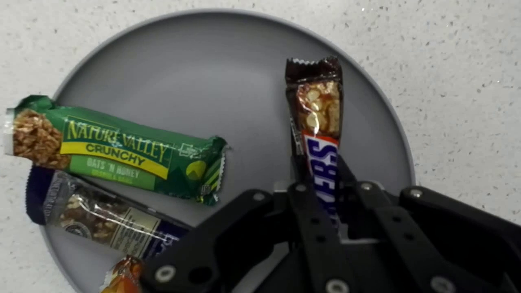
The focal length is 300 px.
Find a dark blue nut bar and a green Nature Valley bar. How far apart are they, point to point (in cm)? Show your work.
Dark blue nut bar: at (110, 221), depth: about 20.4 cm
Green Nature Valley bar: at (121, 150), depth: about 18.2 cm
Gap across the image: about 5.3 cm
Depth gap = 20.4 - 18.2 = 2.2 cm
Straight-line distance = sqrt(gap across the image^2 + depth gap^2) = sqrt(5.3^2 + 2.2^2) = 5.7 cm
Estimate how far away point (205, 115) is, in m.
0.205
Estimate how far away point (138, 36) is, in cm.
18.2
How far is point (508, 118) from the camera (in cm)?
20.5
